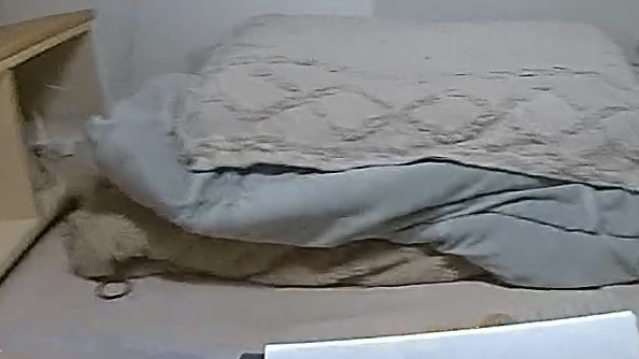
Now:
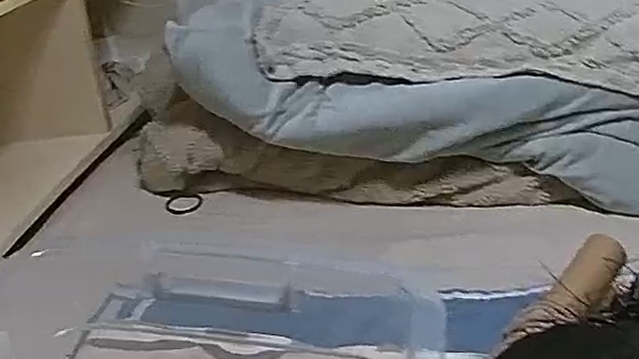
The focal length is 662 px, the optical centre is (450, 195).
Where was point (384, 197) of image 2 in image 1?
[301, 279]
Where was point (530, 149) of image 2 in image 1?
[437, 231]
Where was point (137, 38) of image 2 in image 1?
[64, 120]
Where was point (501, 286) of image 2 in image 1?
out of view
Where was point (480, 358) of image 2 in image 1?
out of view
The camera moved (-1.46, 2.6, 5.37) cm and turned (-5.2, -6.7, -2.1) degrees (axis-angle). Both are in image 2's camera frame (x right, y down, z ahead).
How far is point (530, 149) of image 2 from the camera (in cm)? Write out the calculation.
Match in image 1: (437, 231)
Lens distortion: small
Without the rotation = (437, 231) rotated by (5.2, 6.7, 2.1) degrees = (514, 172)
Shift in y = 172 - 149 = 23 px
Pixels from centre = 172 - 195 = -23 px
Depth = (focal length × move down - pixels from centre × move ahead) / shift = (662 × 2.6 - (-23) × 5.37) / 23 = (1721.2 - (-123.51)) / 23 = 1844.71 / 23 = 80.2 cm
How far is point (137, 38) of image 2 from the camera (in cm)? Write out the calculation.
Match in image 1: (64, 120)
Lens distortion: too large to triangulate
Depth ≈ 119.8 cm
